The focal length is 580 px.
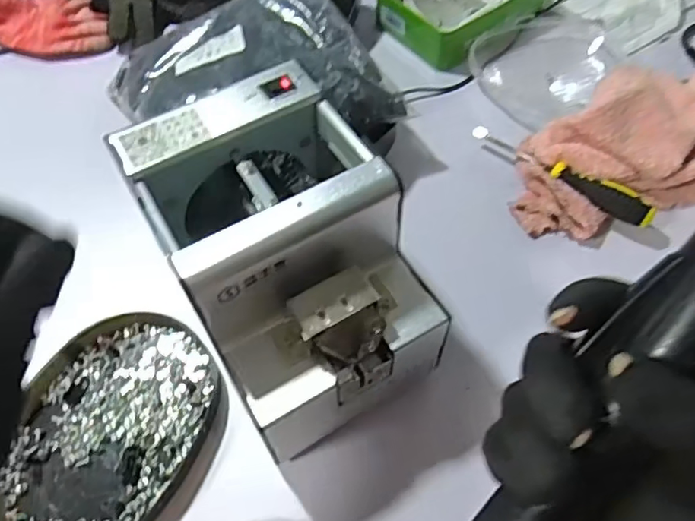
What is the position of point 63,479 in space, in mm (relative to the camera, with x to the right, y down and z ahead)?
(-178, 138, 364)

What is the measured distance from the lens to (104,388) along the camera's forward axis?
395mm

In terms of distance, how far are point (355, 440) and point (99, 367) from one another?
184mm

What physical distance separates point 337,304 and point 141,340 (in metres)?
0.177

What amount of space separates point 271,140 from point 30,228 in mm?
160

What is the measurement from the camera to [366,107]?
45.3cm

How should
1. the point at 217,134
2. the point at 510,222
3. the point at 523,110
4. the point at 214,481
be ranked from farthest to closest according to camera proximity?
the point at 523,110, the point at 510,222, the point at 214,481, the point at 217,134

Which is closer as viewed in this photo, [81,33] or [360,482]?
[360,482]

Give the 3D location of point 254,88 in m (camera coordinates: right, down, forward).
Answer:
(-0.055, -0.102, 0.345)

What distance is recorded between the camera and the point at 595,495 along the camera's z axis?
8.49 inches

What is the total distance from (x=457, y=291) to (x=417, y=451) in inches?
4.69

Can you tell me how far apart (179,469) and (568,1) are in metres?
0.568

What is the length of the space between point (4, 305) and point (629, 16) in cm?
59.8

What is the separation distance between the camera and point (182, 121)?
0.332 metres

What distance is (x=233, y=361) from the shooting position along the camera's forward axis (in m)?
0.323

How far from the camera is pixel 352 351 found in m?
0.319

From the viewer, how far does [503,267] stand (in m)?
0.438

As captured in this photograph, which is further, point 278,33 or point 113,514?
point 278,33

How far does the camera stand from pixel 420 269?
1.463ft

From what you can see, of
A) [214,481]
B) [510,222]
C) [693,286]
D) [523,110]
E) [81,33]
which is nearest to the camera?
[693,286]

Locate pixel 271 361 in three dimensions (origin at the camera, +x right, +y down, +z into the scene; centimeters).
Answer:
(-4.3, 5.7, 32.6)

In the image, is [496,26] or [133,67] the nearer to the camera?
[133,67]

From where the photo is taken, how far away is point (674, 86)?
18.65 inches
